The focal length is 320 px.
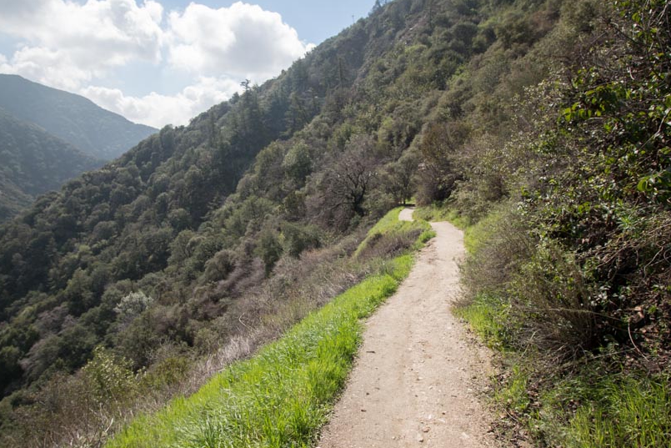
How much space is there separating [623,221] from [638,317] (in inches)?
41.7

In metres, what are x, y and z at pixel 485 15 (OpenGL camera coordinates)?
(30.70, 43.35, -69.69)

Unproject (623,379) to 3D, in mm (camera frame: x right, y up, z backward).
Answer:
(2710, -1483, -3229)

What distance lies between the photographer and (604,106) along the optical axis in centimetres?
339

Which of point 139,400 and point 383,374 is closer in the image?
point 383,374

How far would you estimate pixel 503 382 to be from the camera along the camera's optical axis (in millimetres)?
4236

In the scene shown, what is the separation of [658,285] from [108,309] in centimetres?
5973

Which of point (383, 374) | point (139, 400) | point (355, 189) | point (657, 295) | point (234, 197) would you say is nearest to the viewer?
point (657, 295)

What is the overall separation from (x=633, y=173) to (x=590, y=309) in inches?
59.7

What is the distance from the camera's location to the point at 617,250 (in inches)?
136

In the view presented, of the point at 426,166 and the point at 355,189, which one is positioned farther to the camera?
the point at 355,189

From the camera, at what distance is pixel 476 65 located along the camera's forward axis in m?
42.6

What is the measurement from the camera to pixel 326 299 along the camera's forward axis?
999 cm

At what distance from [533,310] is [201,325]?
29222mm

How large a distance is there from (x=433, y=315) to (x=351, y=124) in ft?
198

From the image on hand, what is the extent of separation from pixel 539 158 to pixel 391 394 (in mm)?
6051

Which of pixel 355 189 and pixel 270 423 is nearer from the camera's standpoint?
pixel 270 423

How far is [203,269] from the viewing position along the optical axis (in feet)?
153

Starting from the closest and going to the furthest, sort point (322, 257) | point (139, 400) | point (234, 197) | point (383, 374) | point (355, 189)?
point (383, 374) < point (139, 400) < point (322, 257) < point (355, 189) < point (234, 197)

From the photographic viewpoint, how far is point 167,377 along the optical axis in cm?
1037

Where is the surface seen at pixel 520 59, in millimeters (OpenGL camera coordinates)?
(13774, 12375, -25428)

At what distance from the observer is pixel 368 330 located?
641 centimetres

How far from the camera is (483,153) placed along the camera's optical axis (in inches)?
580
